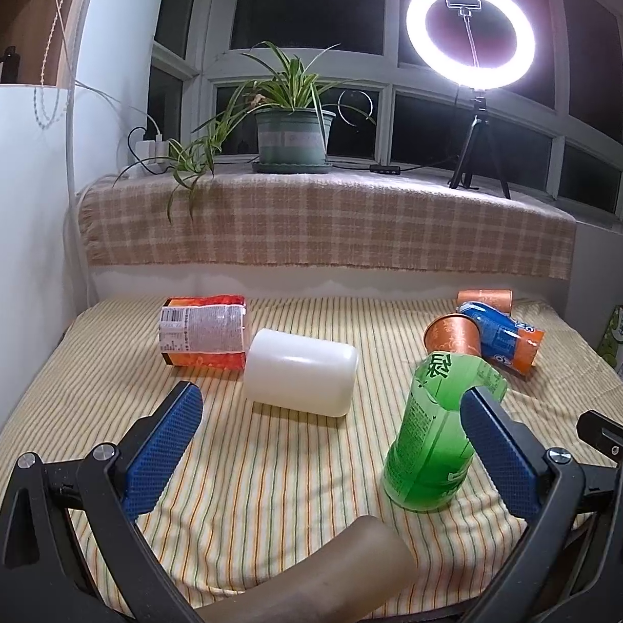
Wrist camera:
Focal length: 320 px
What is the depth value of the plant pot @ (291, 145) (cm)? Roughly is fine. 49
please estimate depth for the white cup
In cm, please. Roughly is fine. 27
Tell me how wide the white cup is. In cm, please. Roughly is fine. 7
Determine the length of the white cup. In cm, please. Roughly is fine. 10
